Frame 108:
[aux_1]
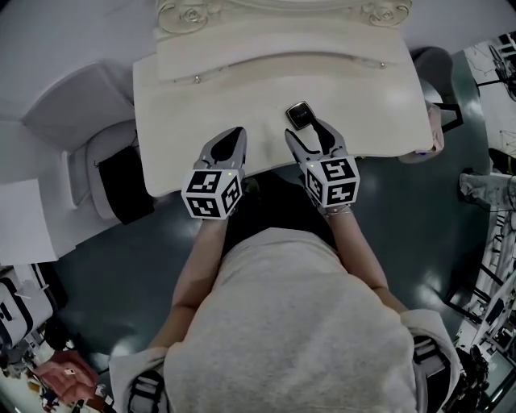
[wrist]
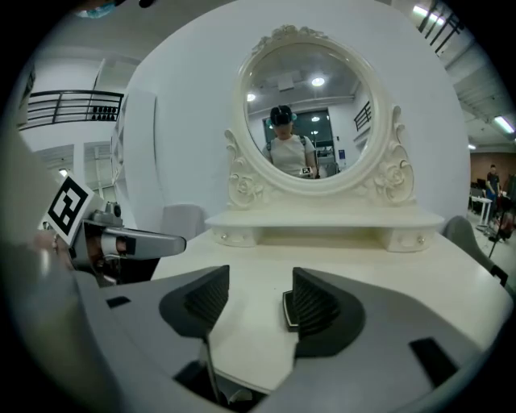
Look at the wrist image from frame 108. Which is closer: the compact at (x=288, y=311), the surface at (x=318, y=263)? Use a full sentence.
Comparing the compact at (x=288, y=311) and the surface at (x=318, y=263), the smaller distance from the camera belongs to the compact at (x=288, y=311).
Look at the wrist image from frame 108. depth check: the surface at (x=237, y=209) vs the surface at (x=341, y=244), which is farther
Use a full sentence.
Of the pair the surface at (x=237, y=209) and the surface at (x=341, y=244), the one farther out is the surface at (x=237, y=209).
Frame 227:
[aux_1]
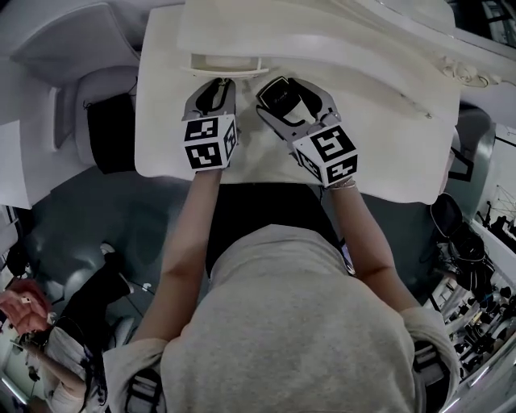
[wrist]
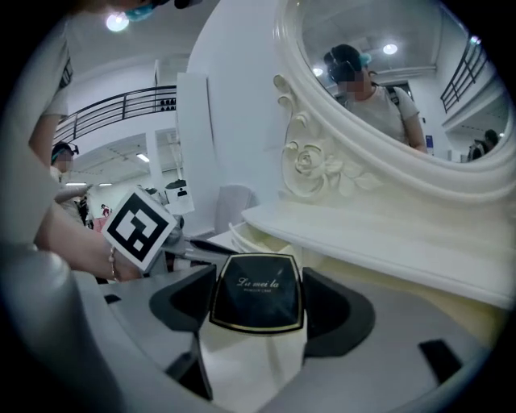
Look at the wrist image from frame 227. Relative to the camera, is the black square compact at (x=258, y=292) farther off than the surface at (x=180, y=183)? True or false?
False.
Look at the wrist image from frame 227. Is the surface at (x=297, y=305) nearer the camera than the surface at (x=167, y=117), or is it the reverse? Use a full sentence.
Comparing the surface at (x=297, y=305) and the surface at (x=167, y=117), the smaller distance from the camera belongs to the surface at (x=297, y=305).
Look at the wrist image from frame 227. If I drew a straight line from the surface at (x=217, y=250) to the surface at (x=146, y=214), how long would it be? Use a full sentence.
The surface at (x=217, y=250) and the surface at (x=146, y=214) are 5.2 in apart.
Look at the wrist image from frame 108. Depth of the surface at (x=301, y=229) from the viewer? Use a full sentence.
The camera is separated from the surface at (x=301, y=229) by 15.4 in.
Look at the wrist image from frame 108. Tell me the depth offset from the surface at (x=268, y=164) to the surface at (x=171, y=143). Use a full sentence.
Compared with the surface at (x=268, y=164), the surface at (x=171, y=143) is farther from the lens by 10.0 in.
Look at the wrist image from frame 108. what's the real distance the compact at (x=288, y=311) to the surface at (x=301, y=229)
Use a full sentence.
The compact at (x=288, y=311) and the surface at (x=301, y=229) are 10.8 in apart.
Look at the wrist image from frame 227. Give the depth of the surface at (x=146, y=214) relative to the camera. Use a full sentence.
The camera is separated from the surface at (x=146, y=214) by 3.8 in.
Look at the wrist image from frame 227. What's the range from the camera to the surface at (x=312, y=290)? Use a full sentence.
The camera sees the surface at (x=312, y=290) at a depth of 3.2 in.
